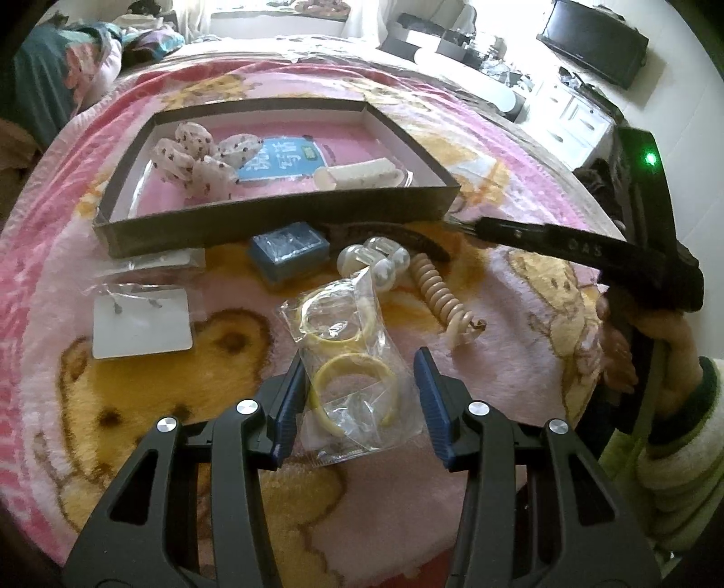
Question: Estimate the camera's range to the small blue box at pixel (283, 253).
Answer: Somewhere near 15.5 cm.

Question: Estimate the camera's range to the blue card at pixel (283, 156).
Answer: Somewhere near 25.7 cm.

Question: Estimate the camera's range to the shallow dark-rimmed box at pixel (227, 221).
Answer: Somewhere near 16.5 cm.

